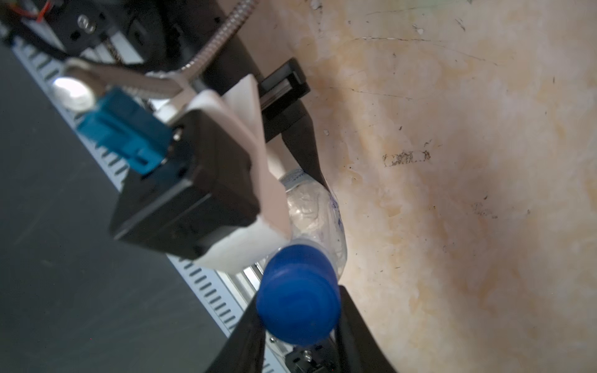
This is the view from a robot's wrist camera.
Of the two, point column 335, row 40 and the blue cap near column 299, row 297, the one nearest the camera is the blue cap near column 299, row 297.
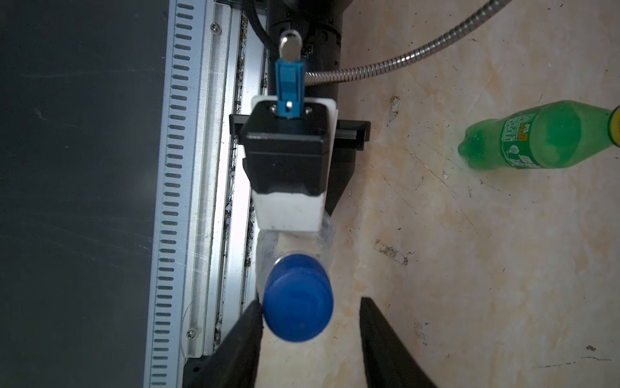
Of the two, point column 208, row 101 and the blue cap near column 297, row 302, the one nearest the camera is the blue cap near column 297, row 302.
